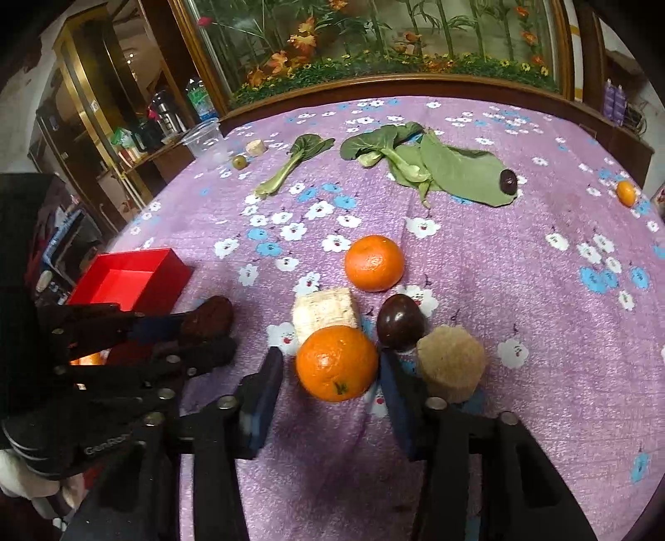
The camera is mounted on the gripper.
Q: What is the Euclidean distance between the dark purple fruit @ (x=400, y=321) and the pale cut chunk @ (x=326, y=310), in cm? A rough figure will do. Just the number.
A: 4
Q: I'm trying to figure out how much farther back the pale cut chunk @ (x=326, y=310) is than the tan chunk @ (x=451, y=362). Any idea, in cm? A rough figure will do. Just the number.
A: 3
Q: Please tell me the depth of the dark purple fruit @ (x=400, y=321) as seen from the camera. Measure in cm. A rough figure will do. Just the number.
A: 11
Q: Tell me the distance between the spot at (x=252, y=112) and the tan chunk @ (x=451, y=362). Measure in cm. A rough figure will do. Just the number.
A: 142
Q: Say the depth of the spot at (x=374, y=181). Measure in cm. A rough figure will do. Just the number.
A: 22
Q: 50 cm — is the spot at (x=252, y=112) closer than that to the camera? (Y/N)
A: N
